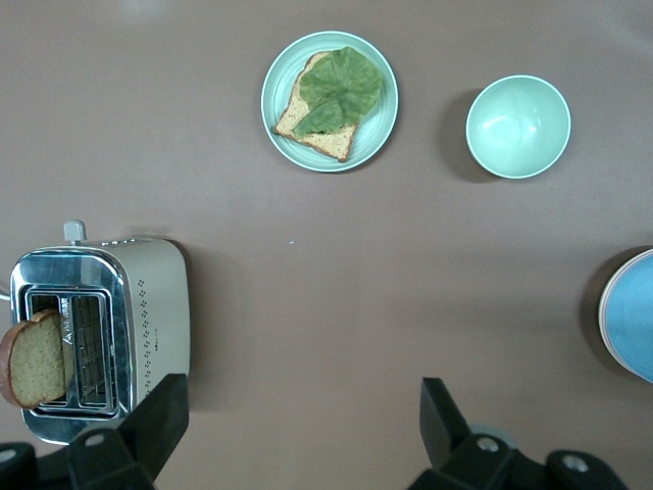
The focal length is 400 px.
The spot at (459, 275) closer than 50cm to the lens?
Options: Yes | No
No
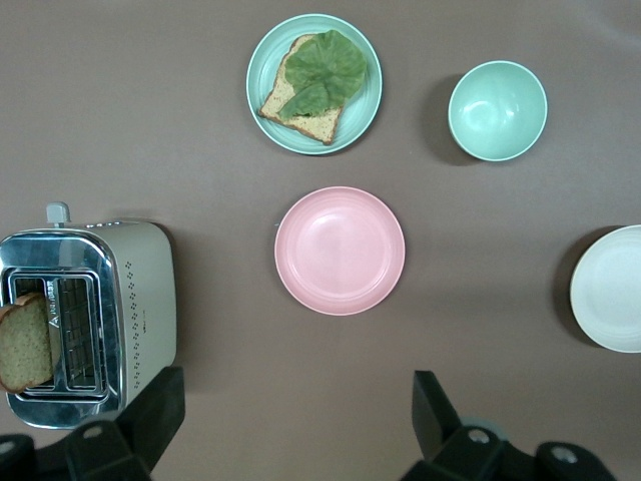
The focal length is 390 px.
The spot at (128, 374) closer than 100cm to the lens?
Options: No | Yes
Yes
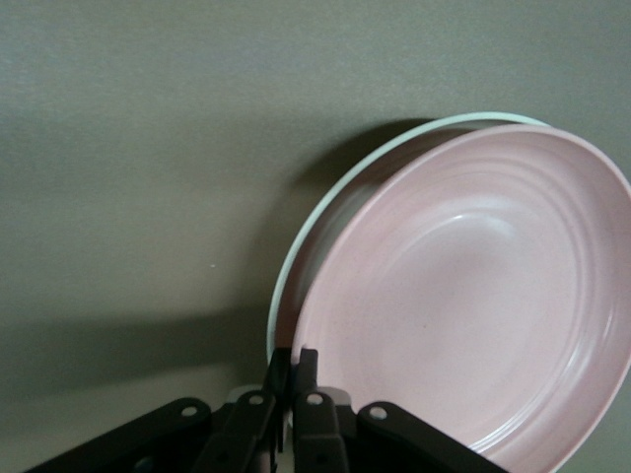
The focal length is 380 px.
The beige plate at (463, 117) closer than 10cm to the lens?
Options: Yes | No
No
